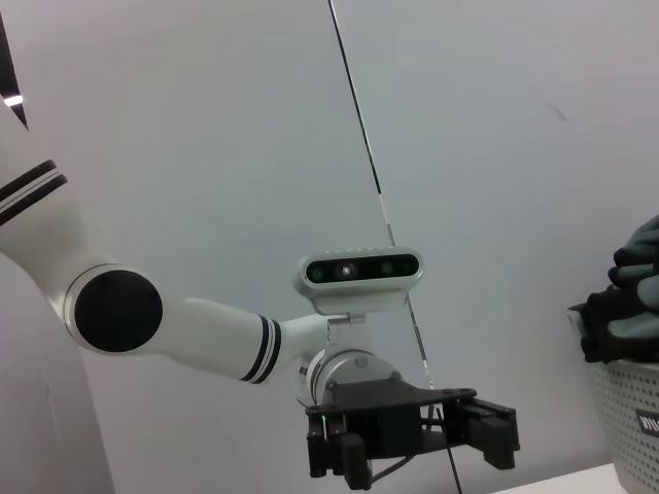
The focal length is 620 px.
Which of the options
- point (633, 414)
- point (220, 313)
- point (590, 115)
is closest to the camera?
point (220, 313)

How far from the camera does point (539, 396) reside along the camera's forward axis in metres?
0.75

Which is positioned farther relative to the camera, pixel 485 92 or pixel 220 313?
pixel 485 92

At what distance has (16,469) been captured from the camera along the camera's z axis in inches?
45.80

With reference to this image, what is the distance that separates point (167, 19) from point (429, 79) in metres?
0.32

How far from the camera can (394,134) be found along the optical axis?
75.3 cm

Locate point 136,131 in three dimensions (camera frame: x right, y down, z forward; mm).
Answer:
(-241, -142, 758)

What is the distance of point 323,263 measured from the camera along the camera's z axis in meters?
0.43

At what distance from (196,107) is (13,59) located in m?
0.22

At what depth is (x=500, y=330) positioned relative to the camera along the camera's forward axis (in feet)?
2.47

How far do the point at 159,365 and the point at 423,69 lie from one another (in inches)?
19.23

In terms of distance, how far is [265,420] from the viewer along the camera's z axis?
2.543 ft

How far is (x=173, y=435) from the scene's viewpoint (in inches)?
30.76

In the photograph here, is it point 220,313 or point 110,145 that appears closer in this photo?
point 220,313

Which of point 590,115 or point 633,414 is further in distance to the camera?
point 590,115

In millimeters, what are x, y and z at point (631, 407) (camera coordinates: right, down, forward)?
(256, 138, 546)

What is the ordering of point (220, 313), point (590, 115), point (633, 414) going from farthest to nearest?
point (590, 115) → point (633, 414) → point (220, 313)

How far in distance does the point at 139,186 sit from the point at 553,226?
50.0 cm

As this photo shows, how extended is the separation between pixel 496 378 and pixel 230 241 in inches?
14.30

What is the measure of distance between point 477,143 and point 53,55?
1.703 feet

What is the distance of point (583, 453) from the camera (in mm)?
746

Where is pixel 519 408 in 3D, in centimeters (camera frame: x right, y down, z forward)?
(22.0, 19.2, 75.3)

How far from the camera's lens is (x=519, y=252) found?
2.456 feet
